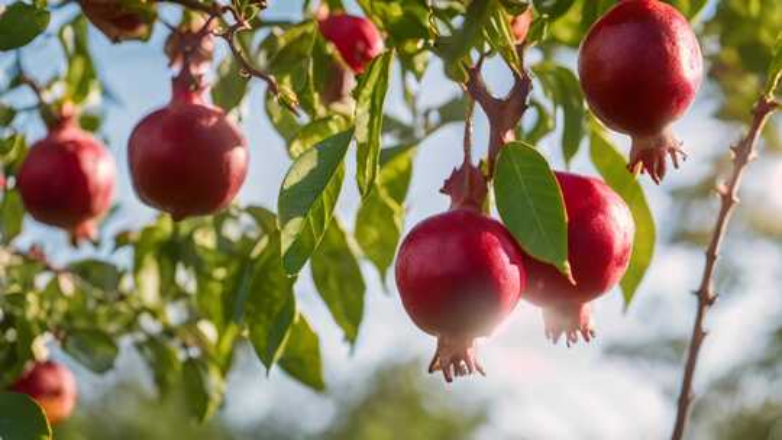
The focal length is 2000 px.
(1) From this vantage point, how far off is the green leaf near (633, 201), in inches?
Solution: 57.1 in.
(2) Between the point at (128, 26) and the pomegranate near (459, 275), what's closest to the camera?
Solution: The pomegranate near (459, 275).
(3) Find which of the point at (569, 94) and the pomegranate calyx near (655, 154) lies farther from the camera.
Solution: The point at (569, 94).
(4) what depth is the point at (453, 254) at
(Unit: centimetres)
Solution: 116.5 cm.
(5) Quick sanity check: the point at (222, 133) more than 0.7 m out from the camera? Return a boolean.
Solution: True
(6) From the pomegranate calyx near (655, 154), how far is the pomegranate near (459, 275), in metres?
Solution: 0.148 m.
